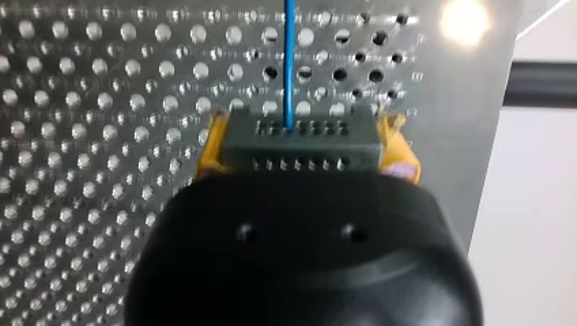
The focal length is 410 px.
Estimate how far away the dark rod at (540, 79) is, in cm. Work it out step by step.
Real size ≈ 2.7 cm
Edges: (540, 105), (541, 62)
Size in the image = √((541 − 540)² + (105 − 62)²) = 43 px
Distance = focal length × real size / size in the image = 410 × 2.7 / 43 = 25.7 cm
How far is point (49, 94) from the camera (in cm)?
24.9
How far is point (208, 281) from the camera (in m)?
0.06
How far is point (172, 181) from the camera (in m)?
0.27
